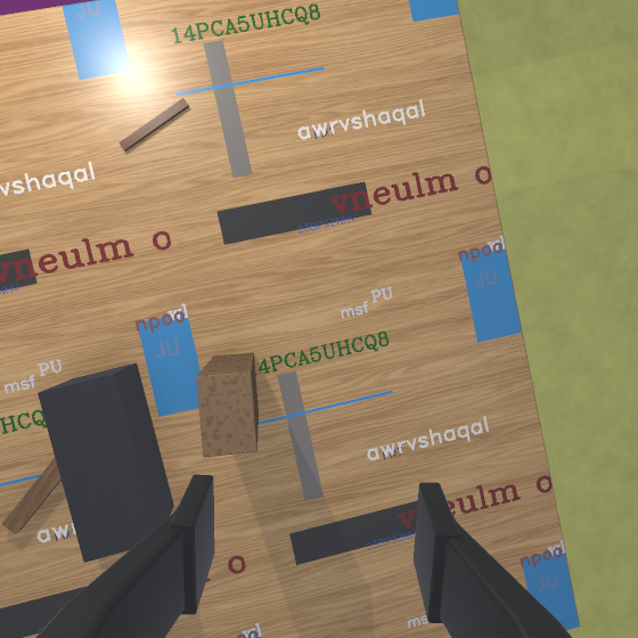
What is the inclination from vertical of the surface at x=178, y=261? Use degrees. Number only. 90
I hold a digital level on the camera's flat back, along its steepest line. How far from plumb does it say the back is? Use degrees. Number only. 84
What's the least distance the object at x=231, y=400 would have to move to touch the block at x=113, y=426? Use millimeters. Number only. 62
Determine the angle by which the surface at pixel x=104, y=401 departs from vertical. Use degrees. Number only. 90
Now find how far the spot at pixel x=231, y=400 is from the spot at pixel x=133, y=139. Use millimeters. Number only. 274
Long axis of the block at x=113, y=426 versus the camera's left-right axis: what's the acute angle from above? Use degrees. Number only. 76
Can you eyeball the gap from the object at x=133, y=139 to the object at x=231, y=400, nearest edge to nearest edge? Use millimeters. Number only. 206
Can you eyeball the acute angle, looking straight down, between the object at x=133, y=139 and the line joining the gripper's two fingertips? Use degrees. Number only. 38
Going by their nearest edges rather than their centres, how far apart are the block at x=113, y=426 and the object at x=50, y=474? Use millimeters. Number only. 13
